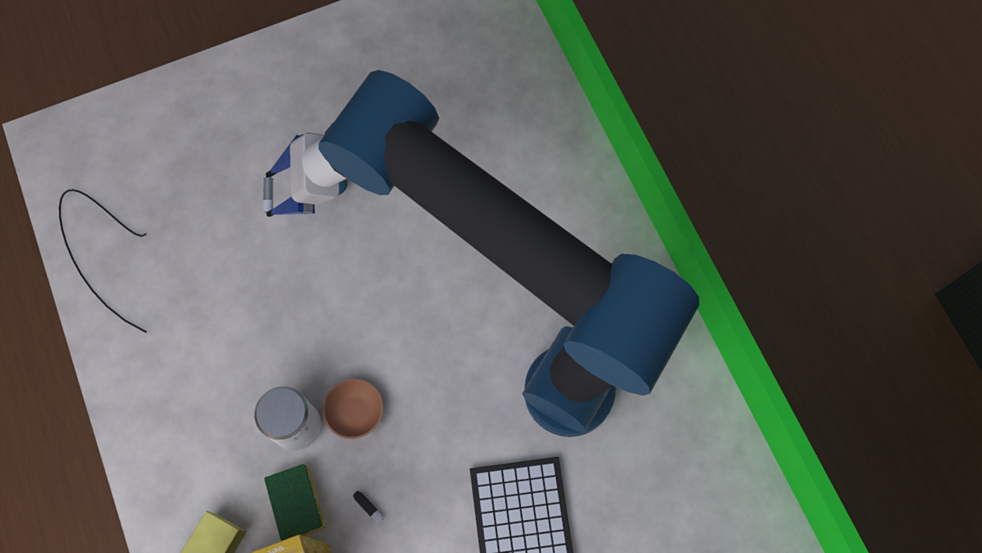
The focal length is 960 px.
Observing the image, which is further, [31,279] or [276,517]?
[31,279]

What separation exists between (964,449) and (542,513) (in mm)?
1201

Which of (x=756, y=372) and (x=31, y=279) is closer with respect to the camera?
(x=756, y=372)

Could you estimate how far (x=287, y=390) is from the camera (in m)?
1.323

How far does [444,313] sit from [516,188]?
0.776 ft

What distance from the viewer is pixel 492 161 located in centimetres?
155.3

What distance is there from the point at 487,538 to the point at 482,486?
0.236 ft

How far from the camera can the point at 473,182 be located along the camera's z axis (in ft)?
3.474

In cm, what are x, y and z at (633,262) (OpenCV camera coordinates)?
(14.5, -1.4, 97.9)

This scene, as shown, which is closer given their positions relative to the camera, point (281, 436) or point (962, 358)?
point (281, 436)

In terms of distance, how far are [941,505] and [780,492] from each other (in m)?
0.880

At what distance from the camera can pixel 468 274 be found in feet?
4.894

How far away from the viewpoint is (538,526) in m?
1.353

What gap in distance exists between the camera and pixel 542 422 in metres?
1.384

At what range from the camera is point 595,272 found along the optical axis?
991mm

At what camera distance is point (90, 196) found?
1.539 meters

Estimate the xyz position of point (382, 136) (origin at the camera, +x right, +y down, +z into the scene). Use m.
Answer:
(-0.124, -0.161, 1.101)
